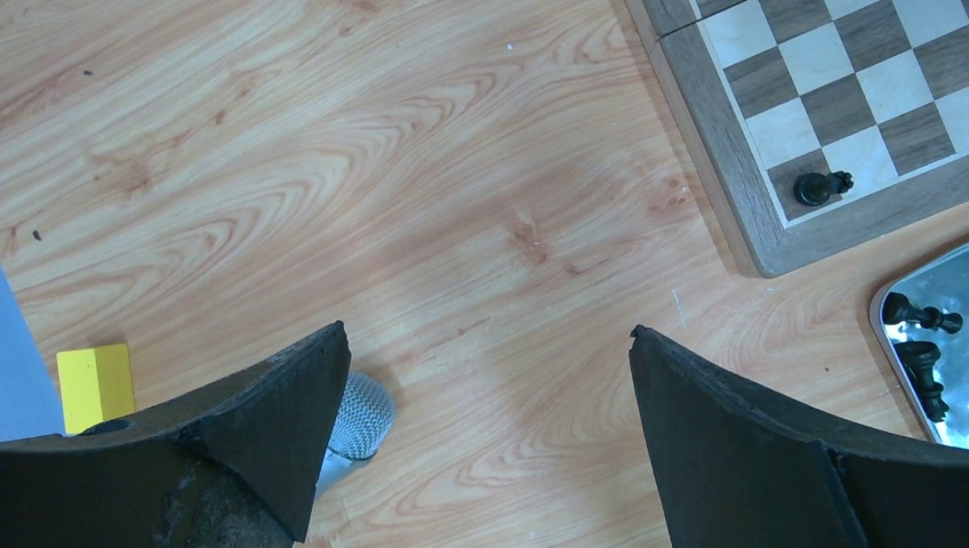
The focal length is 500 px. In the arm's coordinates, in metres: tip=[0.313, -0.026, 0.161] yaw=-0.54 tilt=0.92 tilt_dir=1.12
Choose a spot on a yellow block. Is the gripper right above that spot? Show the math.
Yellow block: at (91, 368)
Where the gripper would land: (516, 314)
Offset right in the image ≈ -0.253 m
Offset up in the image ≈ -0.036 m
Image right, in the arm's axes = (cos(yaw), sin(yaw)) = (cos(-0.54), sin(-0.54)) = (0.858, -0.514)
Image up, in the arm's axes = (-sin(yaw), cos(yaw)) = (0.514, 0.858)
Move = offset right × image right + offset up × image up = -0.253 × (0.858, -0.514) + (-0.036) × (0.514, 0.858) = (-0.236, 0.099) m
Goal = tip + move = (0.313, -0.026) + (-0.236, 0.099) = (0.077, 0.073) m
Distance to move = √((-0.236)² + 0.099²) = 0.256 m
Lined up (within 0.02 m)? 0.256 ≥ 0.02, so no
